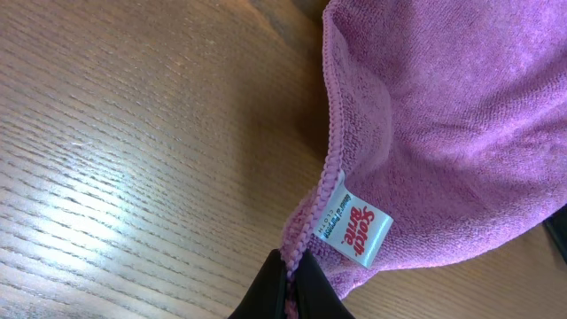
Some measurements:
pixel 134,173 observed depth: 15.1 centimetres.
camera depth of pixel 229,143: 16.2 centimetres.
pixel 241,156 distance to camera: 16.4 centimetres.
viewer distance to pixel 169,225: 16.0 centimetres.
